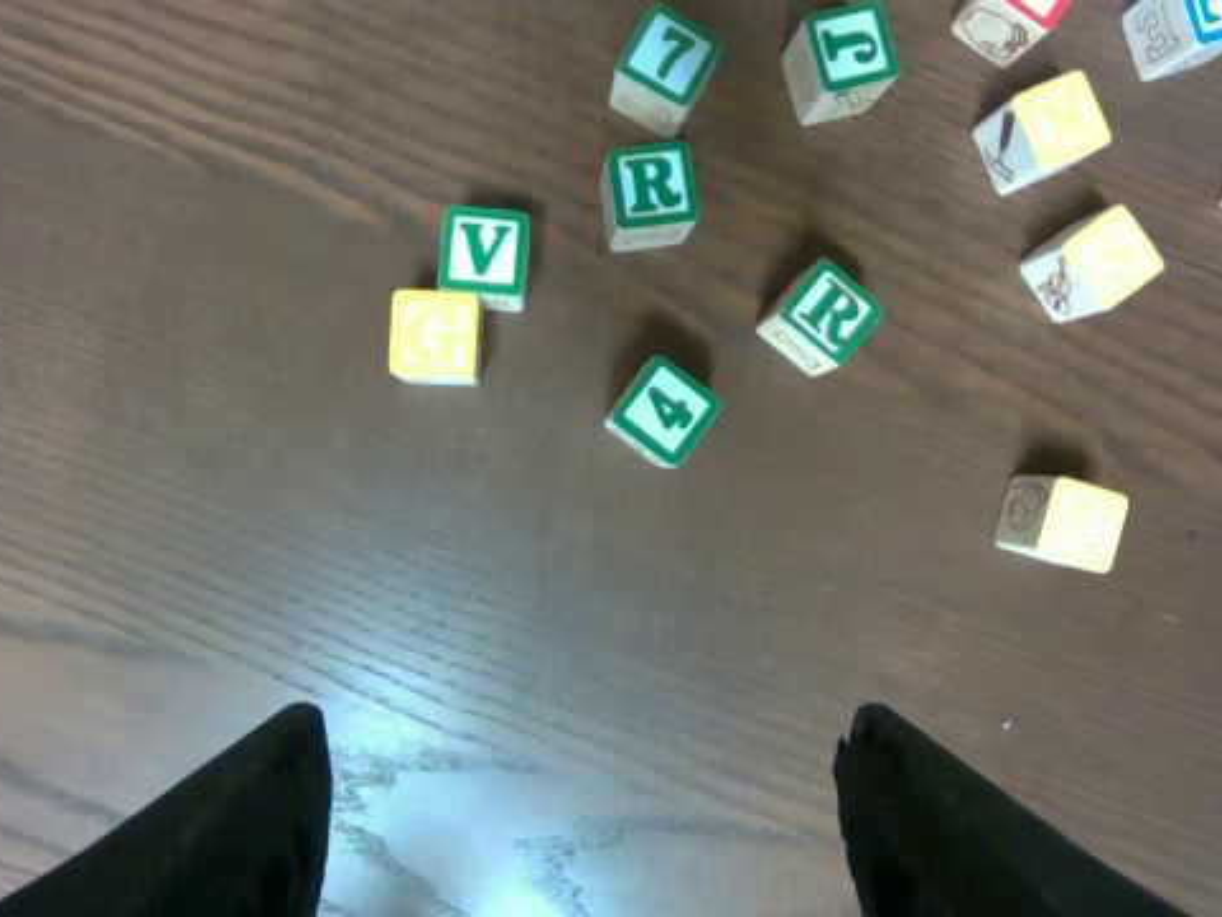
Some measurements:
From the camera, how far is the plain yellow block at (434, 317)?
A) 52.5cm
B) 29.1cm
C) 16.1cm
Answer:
B
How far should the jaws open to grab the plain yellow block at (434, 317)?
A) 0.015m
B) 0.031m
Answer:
B
